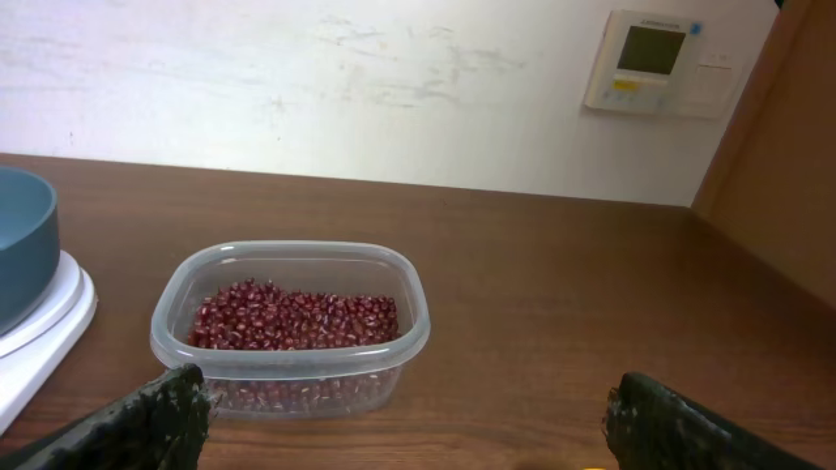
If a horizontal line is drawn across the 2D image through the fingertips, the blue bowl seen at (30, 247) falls above it.
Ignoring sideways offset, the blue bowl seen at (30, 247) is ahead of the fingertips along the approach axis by 14 centimeters.
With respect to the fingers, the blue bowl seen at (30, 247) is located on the left.
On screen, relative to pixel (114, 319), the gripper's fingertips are lower.
